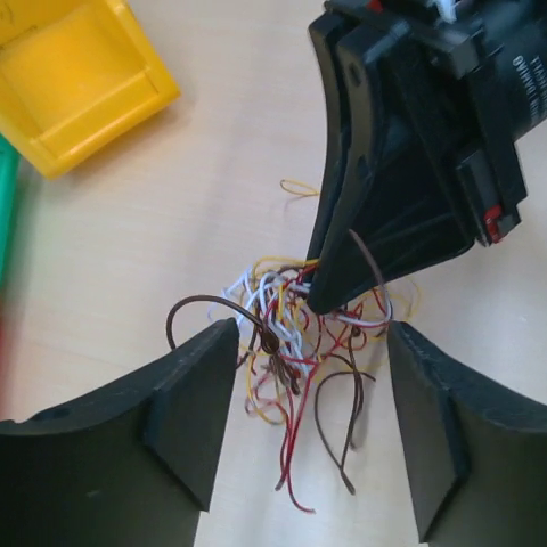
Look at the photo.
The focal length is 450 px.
Input: Give the depth of the yellow bin @ [64, 73] relative to the camera.
Output: 38.4 cm from the camera.
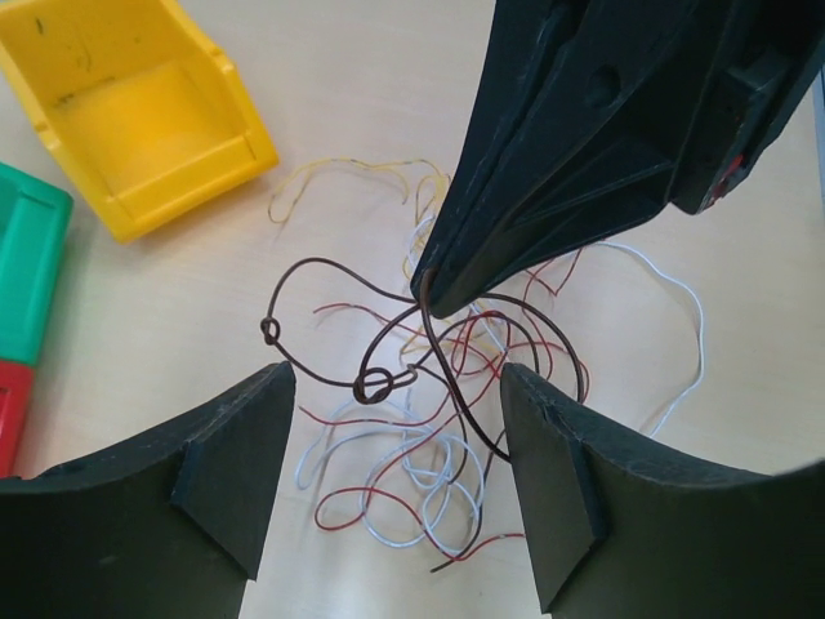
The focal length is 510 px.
Input: Give the depth of the yellow bin @ [135, 102] relative to the camera.
Output: 39.6 cm from the camera.
